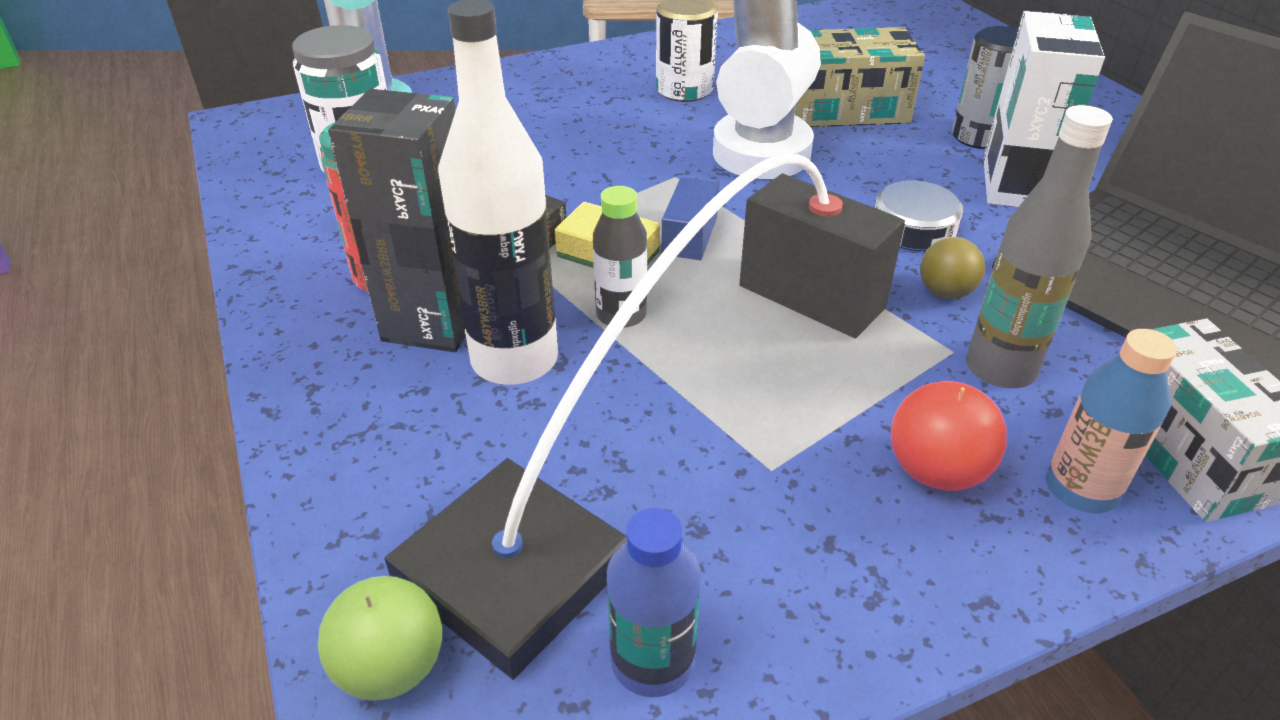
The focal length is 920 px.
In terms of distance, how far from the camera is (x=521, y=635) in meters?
0.557

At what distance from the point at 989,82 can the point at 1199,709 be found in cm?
99.7

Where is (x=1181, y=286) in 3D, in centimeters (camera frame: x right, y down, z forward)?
(50.0, -6.8, 84.6)

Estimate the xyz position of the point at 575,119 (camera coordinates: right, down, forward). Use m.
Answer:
(-0.079, -0.295, 1.124)

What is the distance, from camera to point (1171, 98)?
0.913m

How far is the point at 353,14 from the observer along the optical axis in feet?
3.321

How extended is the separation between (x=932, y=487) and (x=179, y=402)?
1792mm

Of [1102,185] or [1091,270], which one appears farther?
[1102,185]

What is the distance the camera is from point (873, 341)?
0.808 m

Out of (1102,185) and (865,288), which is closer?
(865,288)

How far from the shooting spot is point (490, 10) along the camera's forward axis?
23.35 inches

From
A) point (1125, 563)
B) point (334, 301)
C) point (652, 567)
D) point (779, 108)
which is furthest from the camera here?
point (779, 108)

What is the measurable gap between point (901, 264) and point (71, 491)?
1.680 meters

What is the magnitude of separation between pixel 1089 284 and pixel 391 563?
0.664 meters

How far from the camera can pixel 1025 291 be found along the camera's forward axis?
701mm

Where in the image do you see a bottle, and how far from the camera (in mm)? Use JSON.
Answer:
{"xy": [1039, 259], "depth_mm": 680}

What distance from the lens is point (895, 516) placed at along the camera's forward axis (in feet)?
2.175

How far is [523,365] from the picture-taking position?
75.7 centimetres
